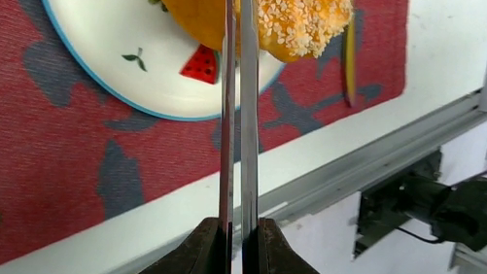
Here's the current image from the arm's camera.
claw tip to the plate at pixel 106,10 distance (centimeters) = 17.6
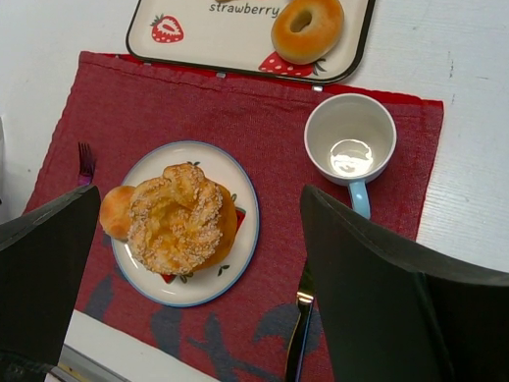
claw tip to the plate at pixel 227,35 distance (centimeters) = 44.4
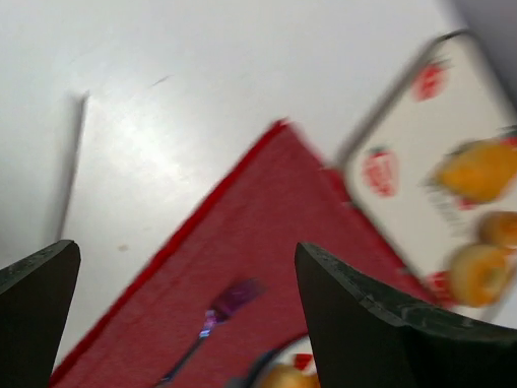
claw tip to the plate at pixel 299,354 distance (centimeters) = 36.6
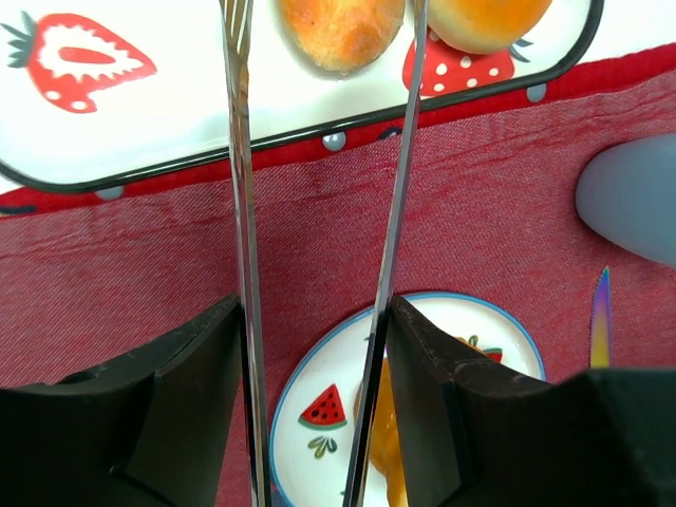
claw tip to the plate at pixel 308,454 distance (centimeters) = 18.7
